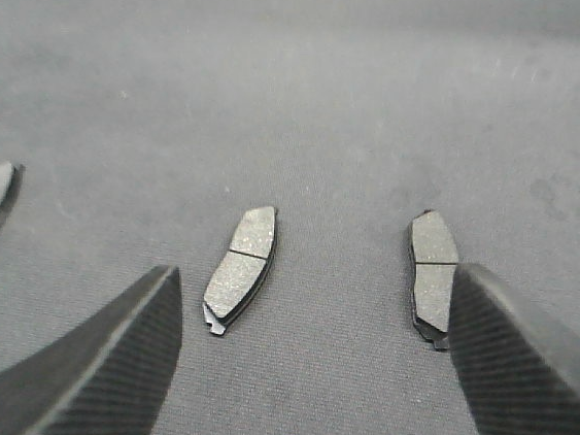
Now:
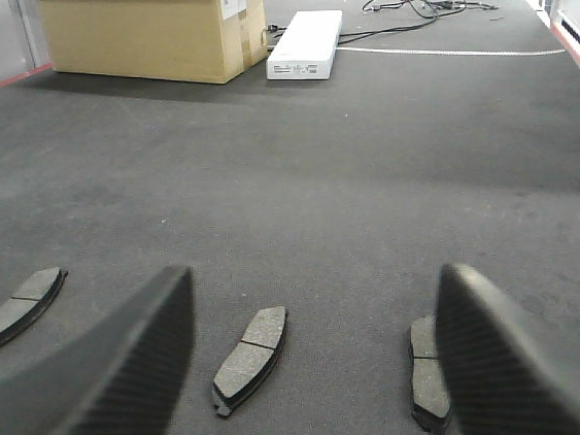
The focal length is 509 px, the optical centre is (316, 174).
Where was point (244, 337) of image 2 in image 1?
[232, 245]
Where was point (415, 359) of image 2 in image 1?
[417, 264]
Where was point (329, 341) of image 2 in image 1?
[324, 243]
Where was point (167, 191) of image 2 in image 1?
[123, 51]
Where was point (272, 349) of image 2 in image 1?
[264, 259]
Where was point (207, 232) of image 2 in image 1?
[177, 108]
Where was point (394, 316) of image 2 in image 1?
[392, 211]
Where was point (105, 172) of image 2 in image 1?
[45, 25]
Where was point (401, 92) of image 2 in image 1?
out of view
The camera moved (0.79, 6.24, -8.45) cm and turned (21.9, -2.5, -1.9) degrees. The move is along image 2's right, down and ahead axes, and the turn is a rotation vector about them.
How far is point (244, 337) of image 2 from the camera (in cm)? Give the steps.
Match in image 1: (232, 245)
Lens distortion: small
With the camera's turn undone = (232, 245) rotated by (-21.9, 2.5, 1.9) degrees = (239, 462)
Shift in y = 462 - 337 = 125 px
Pixels from centre = 462 - 174 = 288 px
Depth = (focal length × move down - pixels from centre × move ahead) / shift = (509 × 6.24 - 288 × (-8.45)) / 125 = (3176.16 - (-2433.6)) / 125 = 5609.76 / 125 = 44.9 cm
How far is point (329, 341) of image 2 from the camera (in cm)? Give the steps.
Match in image 1: (324, 243)
Lens distortion: small
With the camera's turn undone = (324, 243) rotated by (-21.9, 2.5, 1.9) degrees = (343, 464)
Shift in y = 464 - 341 = 123 px
Pixels from centre = 464 - 174 = 290 px
Depth = (focal length × move down - pixels from centre × move ahead) / shift = (509 × 6.24 - 290 × (-8.45)) / 123 = (3176.16 - (-2450.5)) / 123 = 5626.66 / 123 = 45.7 cm
